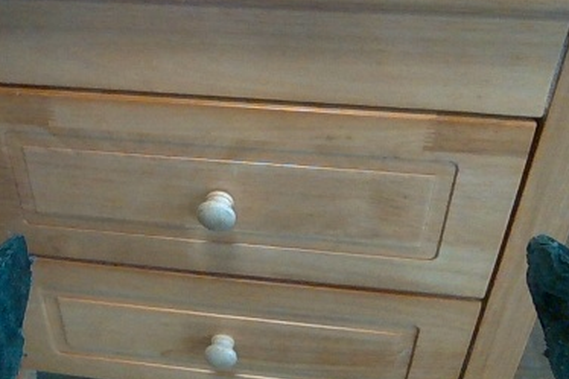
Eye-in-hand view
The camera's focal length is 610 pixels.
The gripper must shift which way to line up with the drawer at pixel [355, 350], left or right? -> right
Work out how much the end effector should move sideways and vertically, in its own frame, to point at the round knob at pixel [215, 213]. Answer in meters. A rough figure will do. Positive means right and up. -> [-0.01, -0.18]
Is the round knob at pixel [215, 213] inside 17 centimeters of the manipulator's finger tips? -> nope
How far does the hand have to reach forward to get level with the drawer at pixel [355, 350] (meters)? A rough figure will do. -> 0.23
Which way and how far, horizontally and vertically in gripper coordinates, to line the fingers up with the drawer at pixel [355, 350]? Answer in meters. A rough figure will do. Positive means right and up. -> [0.09, -0.31]
